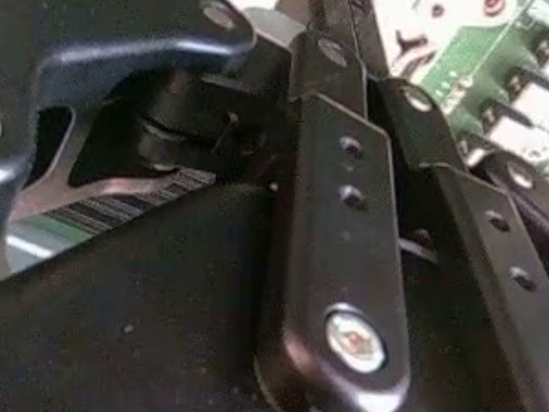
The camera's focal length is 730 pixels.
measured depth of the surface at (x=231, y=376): 0.063 m.
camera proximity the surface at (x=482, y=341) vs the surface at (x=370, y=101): The surface at (x=482, y=341).
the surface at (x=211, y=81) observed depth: 0.105 m.
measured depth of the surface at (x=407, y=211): 0.103 m.
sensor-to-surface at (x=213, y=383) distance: 0.061 m.
